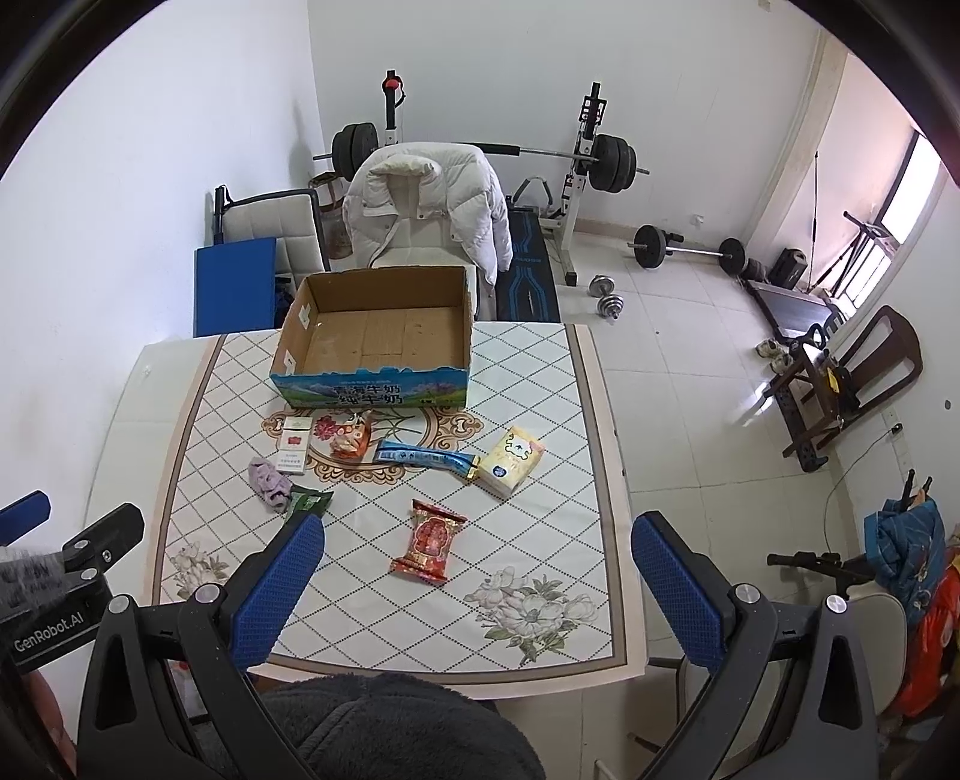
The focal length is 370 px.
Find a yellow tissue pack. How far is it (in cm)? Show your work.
Pixel: (518, 453)
Edges: (486, 487), (532, 436)
Size in pixels = sqrt((532 - 486)^2 + (487 - 436)^2) = 69 px
Physical size ≈ 10.5 cm
Distance = focal length * physical size / size in pixels = 370 * 10.5 / 69 = 56.3 cm
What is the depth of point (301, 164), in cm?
146.3
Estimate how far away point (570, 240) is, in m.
1.983
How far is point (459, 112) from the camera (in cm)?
154.7
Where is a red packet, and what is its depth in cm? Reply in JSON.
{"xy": [435, 526], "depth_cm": 51.4}
